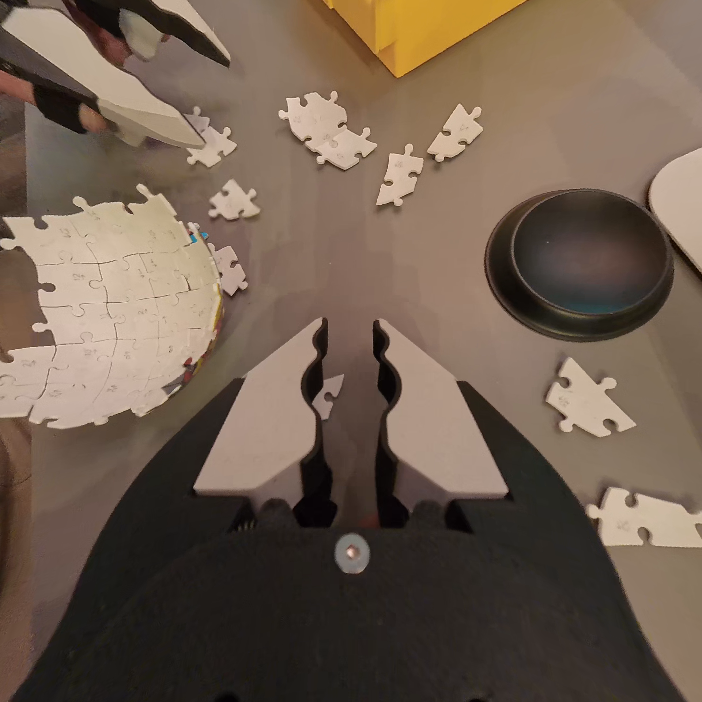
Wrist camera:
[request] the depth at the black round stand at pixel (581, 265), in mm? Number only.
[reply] 151
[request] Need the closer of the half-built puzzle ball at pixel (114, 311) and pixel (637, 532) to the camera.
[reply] pixel (637, 532)
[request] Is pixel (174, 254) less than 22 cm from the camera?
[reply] yes
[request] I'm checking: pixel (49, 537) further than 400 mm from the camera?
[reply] no
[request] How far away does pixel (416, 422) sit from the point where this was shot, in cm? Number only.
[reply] 7.9
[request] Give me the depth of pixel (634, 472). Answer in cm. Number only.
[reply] 13.7
